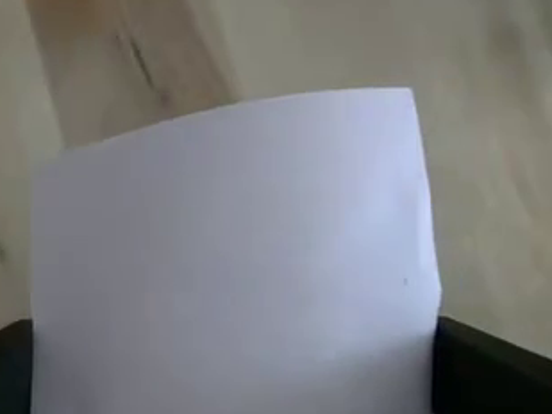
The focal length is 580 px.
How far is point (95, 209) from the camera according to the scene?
0.285ft

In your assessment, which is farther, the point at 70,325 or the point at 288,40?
the point at 288,40

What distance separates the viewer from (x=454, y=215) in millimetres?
142

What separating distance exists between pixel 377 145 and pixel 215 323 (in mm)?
38

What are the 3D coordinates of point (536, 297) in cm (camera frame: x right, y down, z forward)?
(5.8, 2.1, 14.3)

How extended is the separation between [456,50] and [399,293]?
0.077 meters

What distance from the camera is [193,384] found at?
3.25 inches

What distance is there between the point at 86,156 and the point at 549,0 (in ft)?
0.398

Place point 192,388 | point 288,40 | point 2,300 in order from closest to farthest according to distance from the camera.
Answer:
point 192,388
point 2,300
point 288,40

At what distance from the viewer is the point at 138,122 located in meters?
0.132

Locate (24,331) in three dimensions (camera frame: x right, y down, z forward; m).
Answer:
(-0.042, 0.021, 0.091)

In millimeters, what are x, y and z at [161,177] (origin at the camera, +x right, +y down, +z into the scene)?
(-17, -4, 85)

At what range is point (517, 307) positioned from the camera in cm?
14.1

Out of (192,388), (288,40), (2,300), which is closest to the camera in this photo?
(192,388)

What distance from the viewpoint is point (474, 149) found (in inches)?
5.72

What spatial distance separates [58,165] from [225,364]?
0.135 feet

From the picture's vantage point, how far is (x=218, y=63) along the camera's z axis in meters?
0.137

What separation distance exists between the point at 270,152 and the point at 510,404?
0.049 metres

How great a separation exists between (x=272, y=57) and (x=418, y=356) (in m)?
0.076

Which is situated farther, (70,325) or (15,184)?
(15,184)

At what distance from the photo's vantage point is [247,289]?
85 millimetres

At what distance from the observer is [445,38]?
0.148 m

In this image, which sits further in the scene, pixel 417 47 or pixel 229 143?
pixel 417 47
